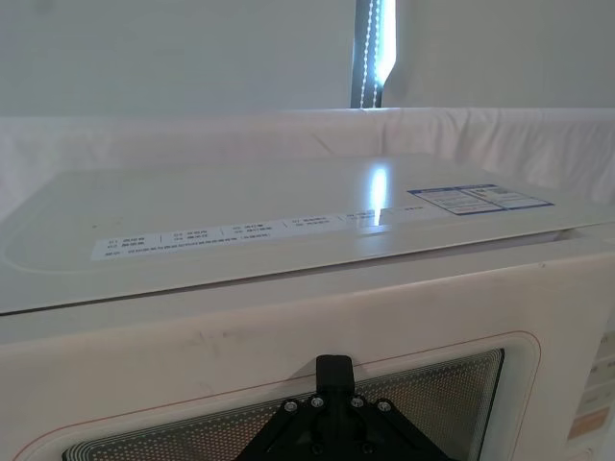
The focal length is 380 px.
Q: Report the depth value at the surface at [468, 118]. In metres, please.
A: 0.570
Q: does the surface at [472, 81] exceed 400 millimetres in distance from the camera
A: Yep
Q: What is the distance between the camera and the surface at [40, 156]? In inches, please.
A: 15.5
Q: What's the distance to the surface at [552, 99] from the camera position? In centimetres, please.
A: 84.9
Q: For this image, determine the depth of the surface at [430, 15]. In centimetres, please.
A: 70.9
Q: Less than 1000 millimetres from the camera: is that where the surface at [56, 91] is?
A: Yep
